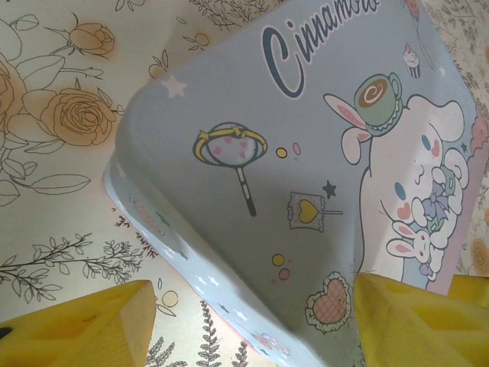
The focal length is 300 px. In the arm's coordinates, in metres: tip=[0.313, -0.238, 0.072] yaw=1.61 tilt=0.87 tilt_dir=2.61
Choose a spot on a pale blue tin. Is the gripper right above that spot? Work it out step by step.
Pale blue tin: at (244, 192)
Where the gripper would land: (252, 292)
Offset right in the image ≈ -0.013 m
Offset up in the image ≈ 0.029 m
Image right, in the arm's axes = (cos(yaw), sin(yaw)) = (cos(1.61), sin(1.61)) = (-0.039, 0.999)
Image up, in the arm's axes = (-sin(yaw), cos(yaw)) = (-0.999, -0.039)
Move = offset right × image right + offset up × image up = -0.013 × (-0.039, 0.999) + 0.029 × (-0.999, -0.039) = (-0.028, -0.014) m
Target = tip + move = (0.313, -0.238) + (-0.028, -0.014) = (0.285, -0.252) m
Distance to move = √((-0.028)² + (-0.014)²) = 0.031 m
Lined up (within 0.02 m)? 0.031 ≥ 0.02, so no
